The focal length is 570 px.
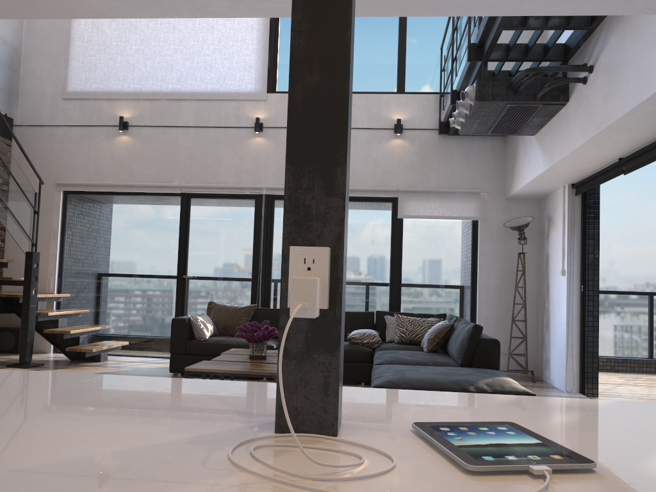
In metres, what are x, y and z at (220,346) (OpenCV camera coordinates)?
(-1.07, 0.91, 5.63)

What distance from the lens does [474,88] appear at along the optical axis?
4.61 meters

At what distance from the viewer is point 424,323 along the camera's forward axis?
5858mm

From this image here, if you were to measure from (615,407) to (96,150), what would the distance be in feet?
23.3

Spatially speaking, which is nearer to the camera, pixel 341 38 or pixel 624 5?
pixel 341 38

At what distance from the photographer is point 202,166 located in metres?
7.02

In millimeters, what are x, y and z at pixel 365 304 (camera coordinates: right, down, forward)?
(451, 600, 6830)

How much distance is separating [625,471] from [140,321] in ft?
22.5

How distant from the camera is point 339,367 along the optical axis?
895mm

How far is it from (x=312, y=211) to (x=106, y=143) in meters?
6.95

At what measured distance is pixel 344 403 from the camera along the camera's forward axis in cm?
115

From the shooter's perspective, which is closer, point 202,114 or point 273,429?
point 273,429

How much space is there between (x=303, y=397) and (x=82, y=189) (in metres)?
7.01

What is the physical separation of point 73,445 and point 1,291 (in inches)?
288

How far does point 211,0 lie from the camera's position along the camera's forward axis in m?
2.58

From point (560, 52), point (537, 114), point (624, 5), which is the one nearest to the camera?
point (624, 5)

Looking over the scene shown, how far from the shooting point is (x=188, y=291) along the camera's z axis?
23.1 feet

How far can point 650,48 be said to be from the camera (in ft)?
10.3

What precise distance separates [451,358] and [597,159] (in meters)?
2.04

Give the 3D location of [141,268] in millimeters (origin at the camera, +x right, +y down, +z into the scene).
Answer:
(-2327, 174, 7078)

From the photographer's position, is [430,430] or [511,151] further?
[511,151]

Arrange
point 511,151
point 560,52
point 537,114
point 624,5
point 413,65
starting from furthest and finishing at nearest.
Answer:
point 413,65, point 511,151, point 537,114, point 560,52, point 624,5

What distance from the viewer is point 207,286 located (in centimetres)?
701
